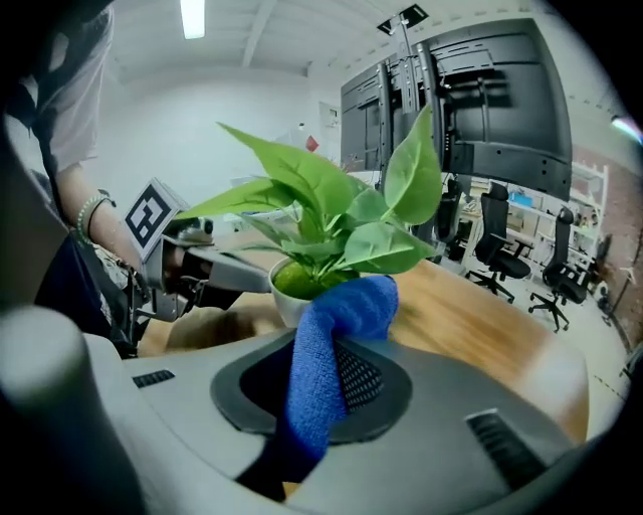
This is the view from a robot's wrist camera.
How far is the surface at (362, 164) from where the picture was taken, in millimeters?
I'd estimate 777 millimeters.
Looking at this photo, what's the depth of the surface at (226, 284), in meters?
The depth is 0.145 meters.
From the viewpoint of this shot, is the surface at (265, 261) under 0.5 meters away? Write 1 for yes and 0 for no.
1
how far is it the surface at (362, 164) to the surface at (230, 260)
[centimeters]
It's about 88.6 centimeters.
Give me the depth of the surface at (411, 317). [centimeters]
Depth: 19.2 centimeters.
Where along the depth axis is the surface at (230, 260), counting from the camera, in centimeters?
It's roughly 15.7 centimeters from the lens.
